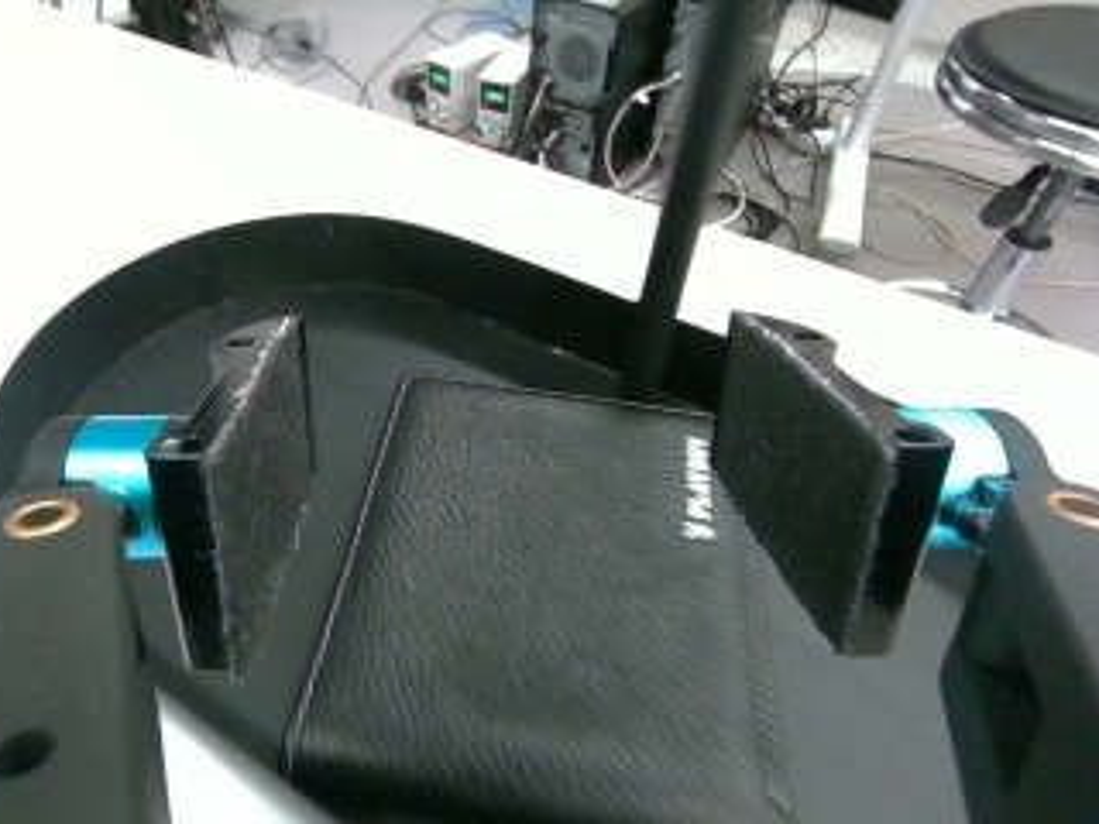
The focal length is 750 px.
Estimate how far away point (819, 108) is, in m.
1.637
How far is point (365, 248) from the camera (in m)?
0.246
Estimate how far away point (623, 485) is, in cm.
18.5
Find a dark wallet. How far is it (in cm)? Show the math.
Pixel: (540, 684)
Endpoints: (334, 599), (760, 599)
Size in pixels = 760 - 334 = 426 px
Physical size: about 9.4 cm
Depth = focal length * physical size / size in pixels = 750 * 9.4 / 426 = 16.5 cm
